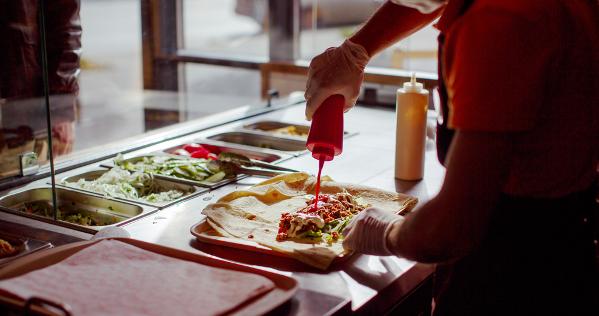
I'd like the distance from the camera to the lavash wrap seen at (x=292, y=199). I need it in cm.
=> 149
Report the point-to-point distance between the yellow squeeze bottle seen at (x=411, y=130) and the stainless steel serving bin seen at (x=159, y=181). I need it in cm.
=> 57
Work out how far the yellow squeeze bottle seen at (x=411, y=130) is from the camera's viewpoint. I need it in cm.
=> 160
